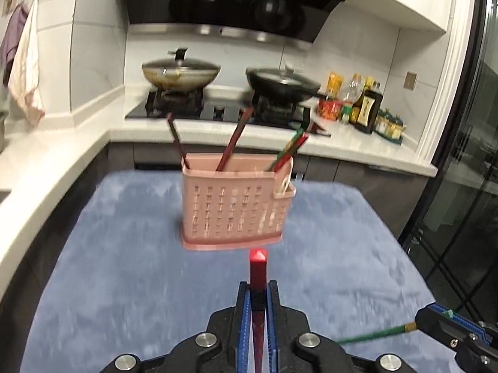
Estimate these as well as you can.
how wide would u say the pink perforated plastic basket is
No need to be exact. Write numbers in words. One hundred seventy-eight millimetres
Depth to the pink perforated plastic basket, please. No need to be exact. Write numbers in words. Four hundred eight millimetres
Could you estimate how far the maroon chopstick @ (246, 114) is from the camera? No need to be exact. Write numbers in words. Three hundred ninety-one millimetres
